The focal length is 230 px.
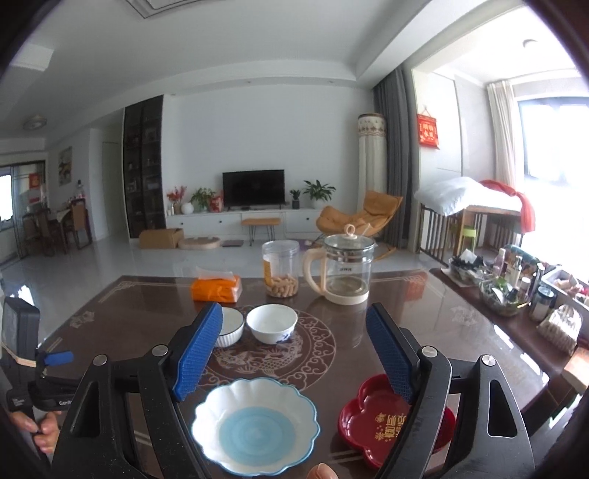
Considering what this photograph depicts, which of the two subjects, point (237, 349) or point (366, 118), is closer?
point (237, 349)

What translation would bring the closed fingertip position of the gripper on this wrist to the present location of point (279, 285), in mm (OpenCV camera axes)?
(-37, 86, 539)

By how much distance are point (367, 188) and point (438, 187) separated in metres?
1.141

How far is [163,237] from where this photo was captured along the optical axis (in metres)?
2.703

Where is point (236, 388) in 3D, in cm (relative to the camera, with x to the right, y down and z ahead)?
(-8.9, 23.3, 30.5)

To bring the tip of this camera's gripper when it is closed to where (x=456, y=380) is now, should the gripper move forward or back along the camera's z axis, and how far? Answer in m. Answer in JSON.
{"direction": "back", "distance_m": 0.066}

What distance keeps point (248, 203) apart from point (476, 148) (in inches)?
131.49

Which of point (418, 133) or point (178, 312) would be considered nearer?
point (178, 312)

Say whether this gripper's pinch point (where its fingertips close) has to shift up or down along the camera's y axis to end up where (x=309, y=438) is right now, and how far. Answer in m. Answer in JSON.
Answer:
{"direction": "down", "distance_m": 0.217}

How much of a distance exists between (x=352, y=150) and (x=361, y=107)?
72.9 cm

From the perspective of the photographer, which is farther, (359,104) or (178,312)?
(359,104)

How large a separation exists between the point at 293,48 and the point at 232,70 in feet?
2.947

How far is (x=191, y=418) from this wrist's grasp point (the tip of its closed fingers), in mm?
334

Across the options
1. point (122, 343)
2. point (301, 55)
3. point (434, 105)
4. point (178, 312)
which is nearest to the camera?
point (122, 343)

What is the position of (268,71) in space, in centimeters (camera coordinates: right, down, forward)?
(-30.8, -233.2, 242.5)

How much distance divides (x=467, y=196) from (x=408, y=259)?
39.27 inches

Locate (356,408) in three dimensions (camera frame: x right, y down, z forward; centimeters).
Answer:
(9.8, 24.7, 26.7)

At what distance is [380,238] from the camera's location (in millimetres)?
2864

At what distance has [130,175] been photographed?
278.5 centimetres

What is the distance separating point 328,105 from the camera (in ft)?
9.185

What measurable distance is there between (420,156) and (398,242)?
107.8 centimetres

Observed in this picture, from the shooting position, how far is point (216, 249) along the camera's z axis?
8.973 feet

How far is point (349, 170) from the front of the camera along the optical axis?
300.0 centimetres

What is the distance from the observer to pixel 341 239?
0.635 metres

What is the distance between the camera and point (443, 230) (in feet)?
6.656

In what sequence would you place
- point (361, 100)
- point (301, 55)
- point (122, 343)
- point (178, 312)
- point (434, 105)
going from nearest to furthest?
point (122, 343) < point (178, 312) < point (434, 105) < point (301, 55) < point (361, 100)

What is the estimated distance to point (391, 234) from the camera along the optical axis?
8.746 ft
